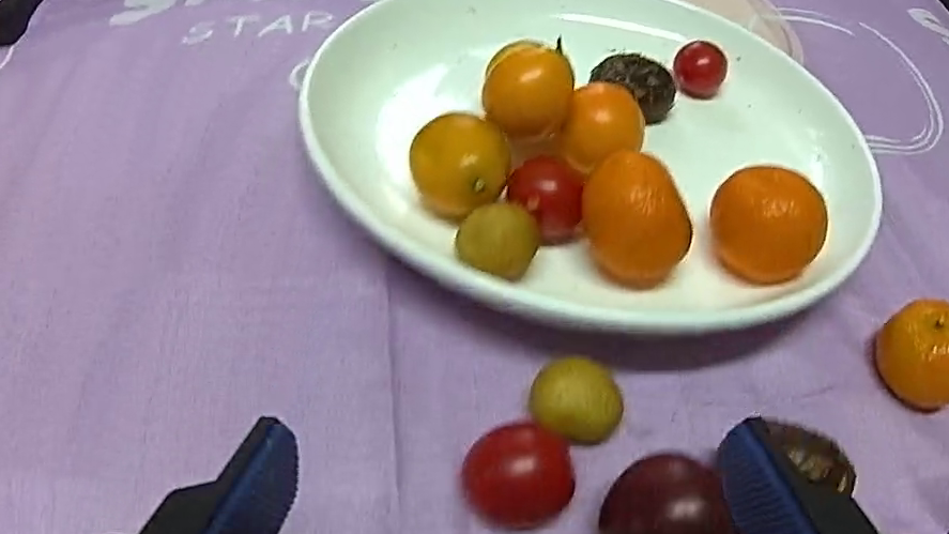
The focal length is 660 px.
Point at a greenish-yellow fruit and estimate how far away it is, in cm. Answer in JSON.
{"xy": [498, 240], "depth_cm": 20.9}
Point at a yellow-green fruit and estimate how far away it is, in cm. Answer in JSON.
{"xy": [575, 397], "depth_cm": 18.4}
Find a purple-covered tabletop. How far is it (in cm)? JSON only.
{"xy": [27, 267], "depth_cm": 20.7}
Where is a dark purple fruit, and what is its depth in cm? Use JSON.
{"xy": [666, 520], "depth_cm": 14.8}
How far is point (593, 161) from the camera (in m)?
0.255
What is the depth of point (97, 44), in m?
0.315
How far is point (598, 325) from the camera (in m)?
0.185
